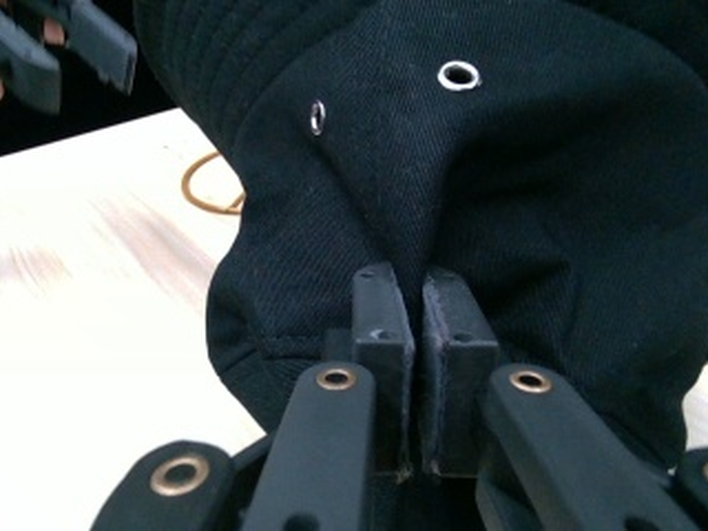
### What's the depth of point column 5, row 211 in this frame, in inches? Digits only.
18

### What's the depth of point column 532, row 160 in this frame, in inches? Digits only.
4

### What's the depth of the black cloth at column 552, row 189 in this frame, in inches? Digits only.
4

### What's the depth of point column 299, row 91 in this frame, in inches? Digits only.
5

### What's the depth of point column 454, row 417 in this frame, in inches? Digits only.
3

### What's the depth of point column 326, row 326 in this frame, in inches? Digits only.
4

